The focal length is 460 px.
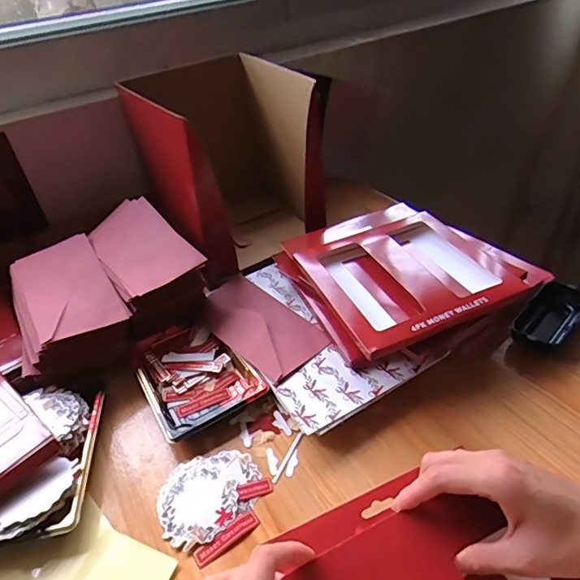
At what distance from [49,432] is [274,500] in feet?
0.746

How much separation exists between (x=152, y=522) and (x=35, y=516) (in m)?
0.096

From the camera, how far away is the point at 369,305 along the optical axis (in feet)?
1.720

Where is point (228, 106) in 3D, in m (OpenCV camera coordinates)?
(-0.104, -0.310, 0.773)

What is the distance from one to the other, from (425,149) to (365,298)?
107.0 centimetres

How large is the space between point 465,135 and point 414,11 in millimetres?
427

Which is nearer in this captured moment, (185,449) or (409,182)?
(185,449)

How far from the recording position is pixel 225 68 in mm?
735

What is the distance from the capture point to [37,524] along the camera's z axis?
1.262 feet

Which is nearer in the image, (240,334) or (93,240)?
(240,334)

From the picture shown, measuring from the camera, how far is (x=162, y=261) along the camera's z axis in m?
0.565

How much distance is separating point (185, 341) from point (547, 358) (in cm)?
40.9

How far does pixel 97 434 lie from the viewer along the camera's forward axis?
1.544 ft

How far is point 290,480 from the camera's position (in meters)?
0.421

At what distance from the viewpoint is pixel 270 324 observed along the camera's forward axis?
21.50 inches

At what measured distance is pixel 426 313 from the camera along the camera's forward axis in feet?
1.541

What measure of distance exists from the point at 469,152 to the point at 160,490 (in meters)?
1.284

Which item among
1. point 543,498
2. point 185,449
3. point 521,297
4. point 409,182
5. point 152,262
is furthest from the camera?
point 409,182

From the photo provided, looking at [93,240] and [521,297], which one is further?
[93,240]

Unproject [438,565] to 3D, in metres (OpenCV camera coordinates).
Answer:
(0.102, 0.190, 0.315)

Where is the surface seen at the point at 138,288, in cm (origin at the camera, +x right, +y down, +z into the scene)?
(-17.5, -0.1, 52.9)

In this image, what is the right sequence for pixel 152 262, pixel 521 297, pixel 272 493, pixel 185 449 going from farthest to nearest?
pixel 152 262
pixel 521 297
pixel 185 449
pixel 272 493

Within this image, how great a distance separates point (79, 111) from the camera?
68.8 centimetres
